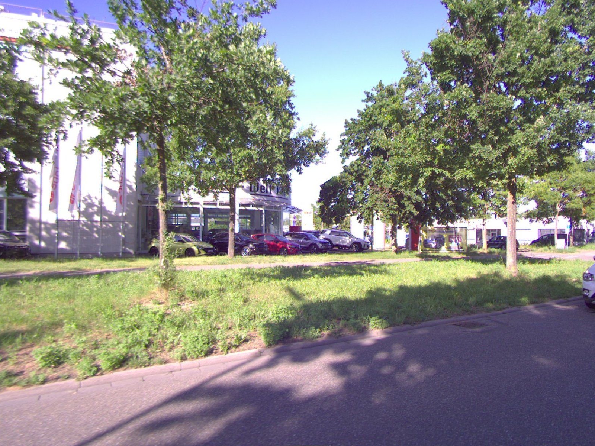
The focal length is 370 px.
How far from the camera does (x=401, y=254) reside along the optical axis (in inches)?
879

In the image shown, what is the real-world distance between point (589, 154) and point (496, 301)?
3886 centimetres

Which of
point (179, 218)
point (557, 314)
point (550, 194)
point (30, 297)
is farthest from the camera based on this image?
point (550, 194)

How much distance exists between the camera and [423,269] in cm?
1402

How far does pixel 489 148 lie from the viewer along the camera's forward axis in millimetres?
13465

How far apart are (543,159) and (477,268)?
14.6ft

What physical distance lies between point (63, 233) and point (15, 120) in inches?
338

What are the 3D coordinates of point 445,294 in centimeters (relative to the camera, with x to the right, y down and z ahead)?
(334, 155, 814)

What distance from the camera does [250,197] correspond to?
92.3 feet

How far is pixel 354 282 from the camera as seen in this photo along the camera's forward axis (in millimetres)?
10113

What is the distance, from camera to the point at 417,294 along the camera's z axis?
8.48 meters

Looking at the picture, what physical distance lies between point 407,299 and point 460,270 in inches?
266

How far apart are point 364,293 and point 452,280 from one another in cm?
396

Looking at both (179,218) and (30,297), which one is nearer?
(30,297)

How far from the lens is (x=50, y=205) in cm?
1817

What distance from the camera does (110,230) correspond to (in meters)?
22.5

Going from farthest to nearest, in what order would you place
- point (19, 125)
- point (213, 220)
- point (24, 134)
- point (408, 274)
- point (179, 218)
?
point (213, 220) > point (179, 218) > point (19, 125) > point (24, 134) > point (408, 274)

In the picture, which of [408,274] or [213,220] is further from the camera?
[213,220]

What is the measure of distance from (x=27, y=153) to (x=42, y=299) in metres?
9.72

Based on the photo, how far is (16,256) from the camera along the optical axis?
18.5m

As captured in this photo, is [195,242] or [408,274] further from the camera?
[195,242]

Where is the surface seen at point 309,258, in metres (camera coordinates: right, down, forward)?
(0.65, 1.77, 18.82)

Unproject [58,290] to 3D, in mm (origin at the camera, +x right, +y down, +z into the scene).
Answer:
(-5191, 1412, 8106)
